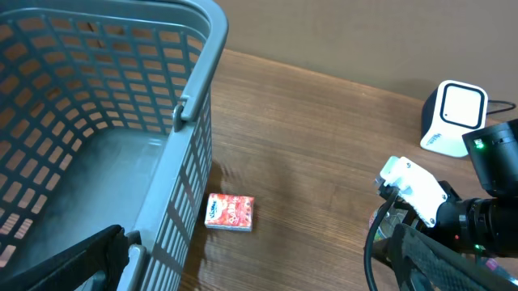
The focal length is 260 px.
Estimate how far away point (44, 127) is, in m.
0.381
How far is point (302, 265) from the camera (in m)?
0.398
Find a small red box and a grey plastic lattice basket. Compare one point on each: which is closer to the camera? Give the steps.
Small red box: pixel (229, 208), depth ≈ 41.3 cm
Grey plastic lattice basket: pixel (108, 61), depth ≈ 36.9 cm
Depths: 36.9 < 41.3
Answer: grey plastic lattice basket
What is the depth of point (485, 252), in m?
0.258
